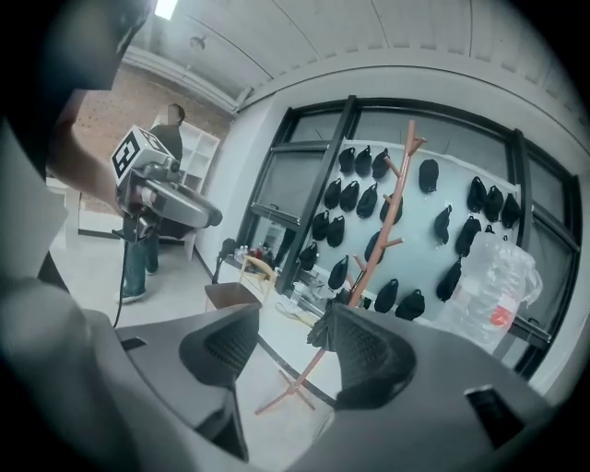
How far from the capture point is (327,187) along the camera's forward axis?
118.6 cm

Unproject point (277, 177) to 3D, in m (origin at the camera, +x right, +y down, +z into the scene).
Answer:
(-0.219, -0.689, 1.532)

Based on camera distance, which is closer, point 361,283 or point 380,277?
point 361,283

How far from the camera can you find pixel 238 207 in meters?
1.618

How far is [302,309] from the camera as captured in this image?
1.172 meters

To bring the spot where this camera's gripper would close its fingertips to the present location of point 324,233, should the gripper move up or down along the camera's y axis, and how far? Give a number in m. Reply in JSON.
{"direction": "up", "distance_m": 0.082}

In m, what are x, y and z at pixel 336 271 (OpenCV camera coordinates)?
(0.313, 0.270, 1.058)

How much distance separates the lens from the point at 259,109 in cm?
148.9

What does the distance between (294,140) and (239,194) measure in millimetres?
1002

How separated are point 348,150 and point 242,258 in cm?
152.0

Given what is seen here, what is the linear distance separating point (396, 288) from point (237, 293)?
3.928ft

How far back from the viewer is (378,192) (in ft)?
3.241

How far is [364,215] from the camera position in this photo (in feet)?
3.316

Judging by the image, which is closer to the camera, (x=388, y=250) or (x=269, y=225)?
(x=388, y=250)

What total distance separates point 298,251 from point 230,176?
1.287m

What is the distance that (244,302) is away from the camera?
96.9cm

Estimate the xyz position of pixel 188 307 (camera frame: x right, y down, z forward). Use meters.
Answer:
(-1.030, 0.668, 1.051)

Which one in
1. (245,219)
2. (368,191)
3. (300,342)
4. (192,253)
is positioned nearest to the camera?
(300,342)

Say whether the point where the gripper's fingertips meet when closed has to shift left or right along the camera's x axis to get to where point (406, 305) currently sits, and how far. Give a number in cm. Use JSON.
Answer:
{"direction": "right", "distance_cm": 74.0}

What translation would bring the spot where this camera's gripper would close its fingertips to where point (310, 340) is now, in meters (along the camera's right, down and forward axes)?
(0.061, 0.368, 0.387)

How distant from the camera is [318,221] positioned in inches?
45.71

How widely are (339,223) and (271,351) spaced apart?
3.906ft

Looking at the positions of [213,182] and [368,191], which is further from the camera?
[213,182]

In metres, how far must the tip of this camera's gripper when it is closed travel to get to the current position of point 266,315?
1.122

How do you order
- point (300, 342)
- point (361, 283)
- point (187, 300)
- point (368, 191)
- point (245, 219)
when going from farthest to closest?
1. point (245, 219)
2. point (187, 300)
3. point (368, 191)
4. point (300, 342)
5. point (361, 283)

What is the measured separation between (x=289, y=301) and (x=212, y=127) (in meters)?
2.733

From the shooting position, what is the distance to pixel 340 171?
3.764 ft
